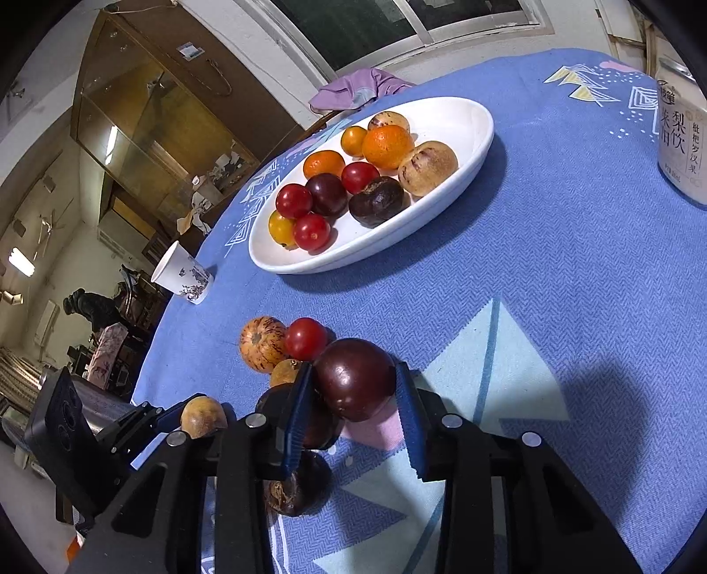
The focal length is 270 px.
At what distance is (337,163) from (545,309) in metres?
0.243

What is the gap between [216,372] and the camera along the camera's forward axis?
236 millimetres

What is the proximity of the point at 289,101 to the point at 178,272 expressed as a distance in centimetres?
129.1

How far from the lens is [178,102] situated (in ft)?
2.675

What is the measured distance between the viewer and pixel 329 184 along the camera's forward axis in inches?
8.58

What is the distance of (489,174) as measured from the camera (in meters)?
0.171

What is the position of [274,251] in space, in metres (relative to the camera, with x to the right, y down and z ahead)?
(-0.075, -0.046, 0.242)

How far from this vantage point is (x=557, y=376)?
0.090 meters

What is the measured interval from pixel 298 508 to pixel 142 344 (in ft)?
11.311

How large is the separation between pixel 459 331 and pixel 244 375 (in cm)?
17.2

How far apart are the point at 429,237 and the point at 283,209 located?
0.117 m

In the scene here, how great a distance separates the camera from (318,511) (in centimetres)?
11.4

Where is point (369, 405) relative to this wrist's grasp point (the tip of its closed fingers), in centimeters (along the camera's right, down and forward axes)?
(0.5, 0.8, -1.8)

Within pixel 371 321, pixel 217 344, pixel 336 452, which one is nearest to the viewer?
pixel 336 452

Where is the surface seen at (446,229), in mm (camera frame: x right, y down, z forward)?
(60, -47, 168)

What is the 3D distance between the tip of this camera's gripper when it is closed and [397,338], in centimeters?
3.3

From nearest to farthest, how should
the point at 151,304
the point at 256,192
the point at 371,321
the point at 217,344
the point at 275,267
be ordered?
the point at 371,321
the point at 275,267
the point at 217,344
the point at 256,192
the point at 151,304

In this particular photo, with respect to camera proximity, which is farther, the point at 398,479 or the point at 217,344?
the point at 217,344

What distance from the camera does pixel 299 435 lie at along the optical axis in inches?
3.31

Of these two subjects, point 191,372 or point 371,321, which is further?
point 191,372

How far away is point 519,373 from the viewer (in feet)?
0.332

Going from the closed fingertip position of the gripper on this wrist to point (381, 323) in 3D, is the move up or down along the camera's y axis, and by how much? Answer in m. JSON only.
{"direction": "up", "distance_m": 0.023}

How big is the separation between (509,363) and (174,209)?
6.858ft

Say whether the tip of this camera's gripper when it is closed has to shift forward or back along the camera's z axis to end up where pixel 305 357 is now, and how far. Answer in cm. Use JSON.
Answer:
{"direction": "forward", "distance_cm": 3.0}

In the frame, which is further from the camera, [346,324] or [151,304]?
[151,304]

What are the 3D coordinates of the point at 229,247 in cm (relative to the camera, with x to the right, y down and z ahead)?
(-21.1, -9.1, 41.7)

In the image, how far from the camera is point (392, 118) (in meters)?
0.223
